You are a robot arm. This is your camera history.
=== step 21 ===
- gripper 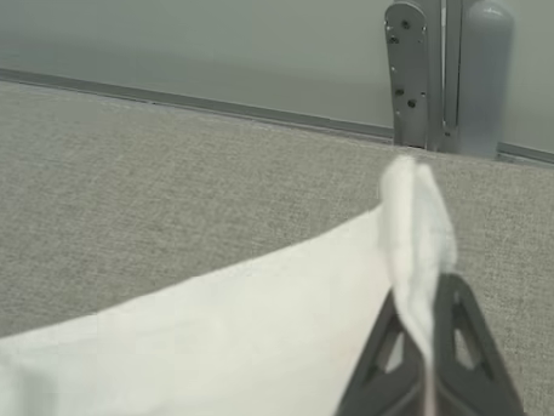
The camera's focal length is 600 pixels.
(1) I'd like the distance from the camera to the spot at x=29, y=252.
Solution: Around 259 mm.
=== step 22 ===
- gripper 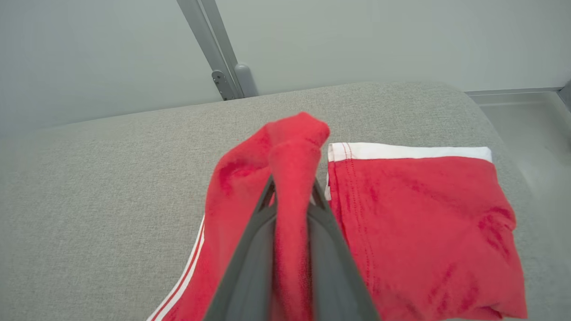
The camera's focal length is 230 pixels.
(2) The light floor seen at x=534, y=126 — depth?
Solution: Around 621 mm.
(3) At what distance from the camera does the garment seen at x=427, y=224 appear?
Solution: Around 205 mm.
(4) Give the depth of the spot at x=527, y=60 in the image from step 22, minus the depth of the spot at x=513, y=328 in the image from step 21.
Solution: 370 mm.
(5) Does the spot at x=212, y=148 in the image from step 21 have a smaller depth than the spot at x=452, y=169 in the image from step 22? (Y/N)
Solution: N.
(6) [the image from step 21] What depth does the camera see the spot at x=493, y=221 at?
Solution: Around 239 mm.
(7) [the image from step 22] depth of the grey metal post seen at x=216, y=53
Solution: Around 573 mm.
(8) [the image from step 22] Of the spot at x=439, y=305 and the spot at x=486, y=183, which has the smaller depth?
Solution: The spot at x=439, y=305.
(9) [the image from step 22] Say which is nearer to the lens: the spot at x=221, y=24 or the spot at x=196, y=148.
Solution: The spot at x=196, y=148.
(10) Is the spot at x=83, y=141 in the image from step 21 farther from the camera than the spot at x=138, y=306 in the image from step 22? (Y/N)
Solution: Y.
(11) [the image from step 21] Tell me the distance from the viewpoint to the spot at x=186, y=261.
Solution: Around 244 mm.
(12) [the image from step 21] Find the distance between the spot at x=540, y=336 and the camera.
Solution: Around 198 mm.
